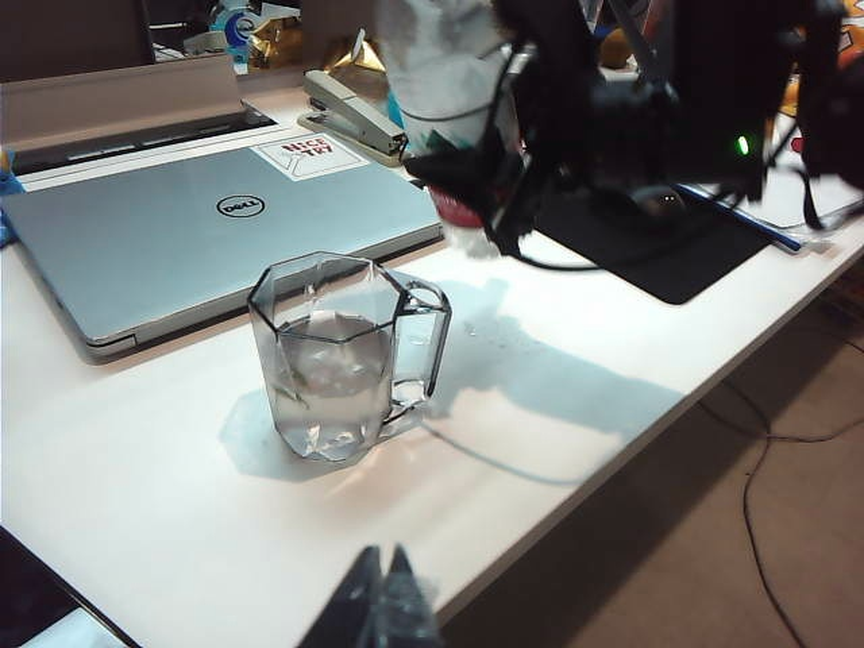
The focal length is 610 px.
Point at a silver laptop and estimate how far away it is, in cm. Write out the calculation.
Location: (204, 223)
Edge pixels: (45, 284), (376, 163)
Size in pixels = √((376 − 45)² + (284 − 163)²) = 352 px
True size ≈ 31.9 cm
Depth = focal length × true size ÷ size in pixels = 610 × 31.9 ÷ 352 = 55.3 cm
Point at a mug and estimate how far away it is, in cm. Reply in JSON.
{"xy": [340, 354], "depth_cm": 30.1}
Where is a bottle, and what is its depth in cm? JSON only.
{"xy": [439, 69], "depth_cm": 32.2}
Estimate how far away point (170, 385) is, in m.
0.394
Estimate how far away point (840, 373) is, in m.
1.642
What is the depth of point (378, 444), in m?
0.374
